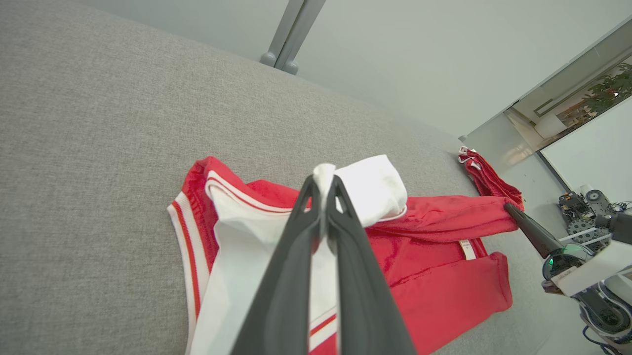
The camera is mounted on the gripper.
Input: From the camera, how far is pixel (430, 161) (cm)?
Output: 45.5 cm
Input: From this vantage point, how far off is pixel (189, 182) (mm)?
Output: 185 mm
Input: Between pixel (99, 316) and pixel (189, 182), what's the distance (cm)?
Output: 9.7 cm
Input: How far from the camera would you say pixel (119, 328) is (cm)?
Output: 13.1 cm
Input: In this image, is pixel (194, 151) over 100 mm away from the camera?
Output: yes
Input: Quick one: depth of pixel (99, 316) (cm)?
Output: 12.9 cm
